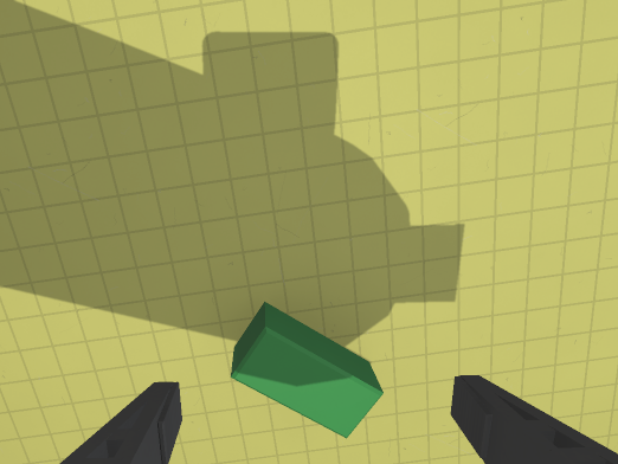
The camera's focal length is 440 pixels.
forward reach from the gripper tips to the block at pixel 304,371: 6.8 cm.
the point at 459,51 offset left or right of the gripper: Right by 6.1 cm.
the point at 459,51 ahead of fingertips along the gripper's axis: 9.3 cm.
